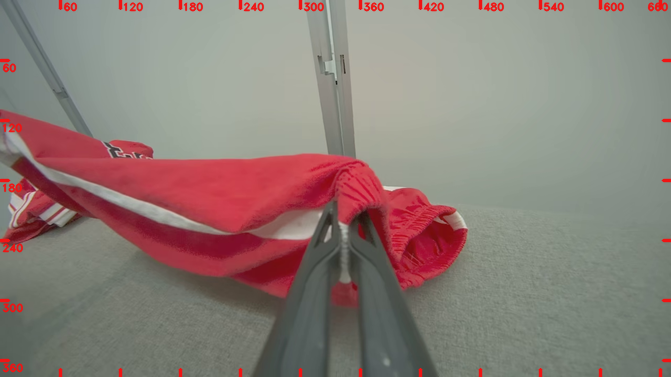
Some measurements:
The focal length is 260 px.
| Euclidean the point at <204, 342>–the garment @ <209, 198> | 4.6 in. |
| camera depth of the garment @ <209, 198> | 5.6 in. |
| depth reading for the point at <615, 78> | 15.3 in. |
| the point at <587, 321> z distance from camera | 6.6 in. |
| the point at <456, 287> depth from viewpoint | 7.9 in. |
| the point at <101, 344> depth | 7.4 in. |
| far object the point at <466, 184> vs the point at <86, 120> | The point at <86, 120>. |
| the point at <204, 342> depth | 7.2 in. |
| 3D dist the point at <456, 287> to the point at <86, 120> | 51.2 in. |
